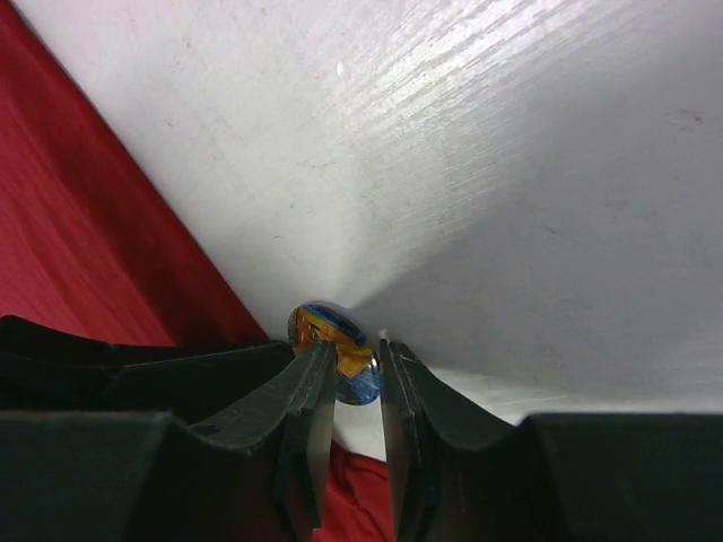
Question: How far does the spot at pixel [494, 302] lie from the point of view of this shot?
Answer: 4.7 inches from the camera.

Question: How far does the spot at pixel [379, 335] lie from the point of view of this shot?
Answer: 5.9 inches from the camera.

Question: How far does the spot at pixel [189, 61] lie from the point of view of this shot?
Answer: 5.0 inches from the camera.

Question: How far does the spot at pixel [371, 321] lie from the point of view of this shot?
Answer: 5.9 inches from the camera.

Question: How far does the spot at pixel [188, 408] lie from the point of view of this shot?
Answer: 7.0 inches from the camera.

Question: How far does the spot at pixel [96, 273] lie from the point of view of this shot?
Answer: 9.4 inches from the camera.

